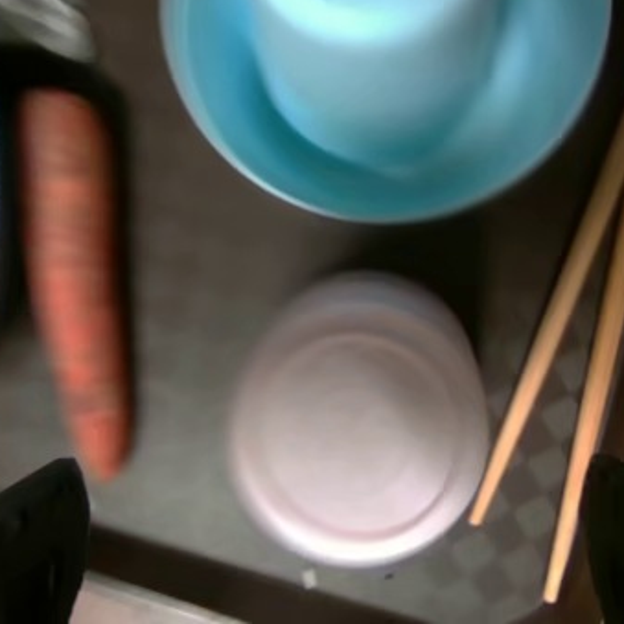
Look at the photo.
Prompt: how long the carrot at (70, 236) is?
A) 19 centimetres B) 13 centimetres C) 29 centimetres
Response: B

